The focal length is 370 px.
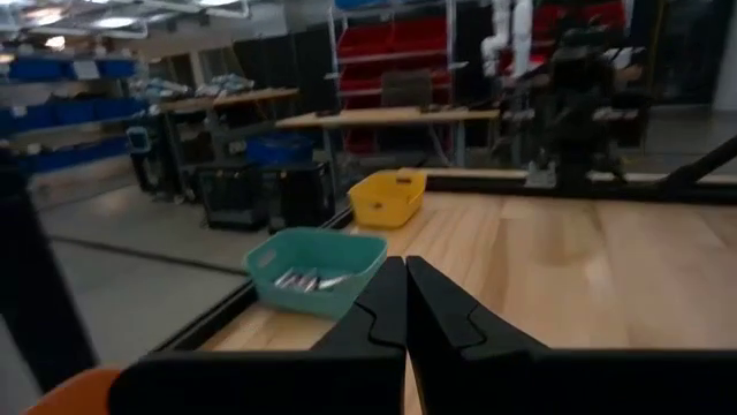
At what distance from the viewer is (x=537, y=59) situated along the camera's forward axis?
102.01 inches

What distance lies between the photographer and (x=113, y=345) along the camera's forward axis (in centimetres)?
169.3

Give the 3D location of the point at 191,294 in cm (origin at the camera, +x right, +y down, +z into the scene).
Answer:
(-100.6, 46.9, 208.1)

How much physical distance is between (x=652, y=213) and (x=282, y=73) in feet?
15.063

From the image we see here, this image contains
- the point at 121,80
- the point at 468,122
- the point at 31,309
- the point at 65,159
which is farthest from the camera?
the point at 121,80

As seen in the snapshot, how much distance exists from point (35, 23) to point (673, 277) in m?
6.414

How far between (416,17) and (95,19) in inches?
165.69

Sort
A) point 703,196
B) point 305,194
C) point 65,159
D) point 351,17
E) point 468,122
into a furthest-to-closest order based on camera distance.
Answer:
point 65,159, point 351,17, point 468,122, point 305,194, point 703,196

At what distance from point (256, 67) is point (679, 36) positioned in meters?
5.123

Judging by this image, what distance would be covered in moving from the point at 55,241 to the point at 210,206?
131.1 centimetres

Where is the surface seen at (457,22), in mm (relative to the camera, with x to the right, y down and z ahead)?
(836, -1813, 3569)

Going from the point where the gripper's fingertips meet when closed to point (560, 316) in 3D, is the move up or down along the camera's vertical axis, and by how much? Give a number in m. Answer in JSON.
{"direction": "down", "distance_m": 0.086}

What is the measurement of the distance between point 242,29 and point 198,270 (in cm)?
381.1

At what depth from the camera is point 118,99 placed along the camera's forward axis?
481.4 centimetres

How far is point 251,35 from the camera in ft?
16.106

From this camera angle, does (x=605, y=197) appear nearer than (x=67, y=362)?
Yes

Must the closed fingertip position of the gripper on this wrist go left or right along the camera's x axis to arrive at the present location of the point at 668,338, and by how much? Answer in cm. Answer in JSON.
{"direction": "right", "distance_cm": 25.5}

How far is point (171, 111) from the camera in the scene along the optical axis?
359.2 centimetres

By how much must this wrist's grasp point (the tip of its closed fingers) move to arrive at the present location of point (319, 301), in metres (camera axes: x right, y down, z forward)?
(-0.063, 0.075, 0.277)

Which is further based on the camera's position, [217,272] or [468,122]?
[468,122]

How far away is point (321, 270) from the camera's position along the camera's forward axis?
48.5 cm

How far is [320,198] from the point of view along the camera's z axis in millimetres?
2681

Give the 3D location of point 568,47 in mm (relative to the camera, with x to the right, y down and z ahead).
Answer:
(284, -235, 532)

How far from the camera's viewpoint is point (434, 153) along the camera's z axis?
11.515 ft

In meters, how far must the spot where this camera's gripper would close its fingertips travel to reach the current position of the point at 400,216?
0.505

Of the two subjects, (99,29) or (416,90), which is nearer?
(416,90)

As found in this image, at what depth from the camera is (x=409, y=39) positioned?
3721 mm
